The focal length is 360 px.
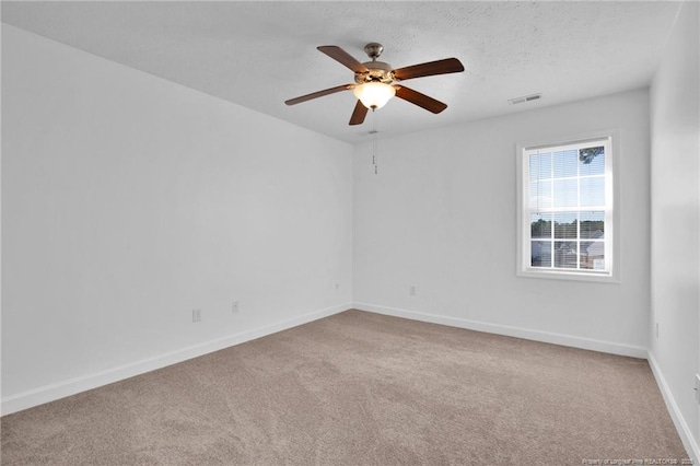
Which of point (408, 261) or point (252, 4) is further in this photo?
point (408, 261)

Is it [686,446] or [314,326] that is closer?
[686,446]

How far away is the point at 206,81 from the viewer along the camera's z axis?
3.37 metres

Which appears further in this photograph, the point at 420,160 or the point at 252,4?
the point at 420,160

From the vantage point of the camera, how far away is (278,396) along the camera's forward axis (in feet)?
8.87

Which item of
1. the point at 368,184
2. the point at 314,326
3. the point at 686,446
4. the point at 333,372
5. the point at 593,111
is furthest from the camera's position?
the point at 368,184

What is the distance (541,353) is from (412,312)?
1.77 metres

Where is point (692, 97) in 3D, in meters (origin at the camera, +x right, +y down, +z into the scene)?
(1.91, -0.75, 2.03)

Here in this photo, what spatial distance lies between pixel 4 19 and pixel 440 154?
425 cm

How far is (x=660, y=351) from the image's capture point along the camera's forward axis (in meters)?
2.91

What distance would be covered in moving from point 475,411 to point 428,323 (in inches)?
94.4

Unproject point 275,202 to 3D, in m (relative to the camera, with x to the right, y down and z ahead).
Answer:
(-0.92, -0.37, 4.47)

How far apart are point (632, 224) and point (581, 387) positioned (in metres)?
1.74

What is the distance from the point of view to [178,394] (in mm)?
2748

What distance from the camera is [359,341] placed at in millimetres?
4043

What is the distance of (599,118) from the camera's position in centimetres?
371

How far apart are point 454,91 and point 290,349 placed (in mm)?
3071

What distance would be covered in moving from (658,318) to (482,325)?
1791mm

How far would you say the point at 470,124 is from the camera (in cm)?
456

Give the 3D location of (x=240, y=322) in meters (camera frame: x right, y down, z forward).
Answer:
(-1.22, 0.99, 4.04)

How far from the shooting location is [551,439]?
2148 mm

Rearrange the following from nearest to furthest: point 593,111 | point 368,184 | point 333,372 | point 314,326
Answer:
point 333,372
point 593,111
point 314,326
point 368,184

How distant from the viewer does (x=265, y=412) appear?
247 cm
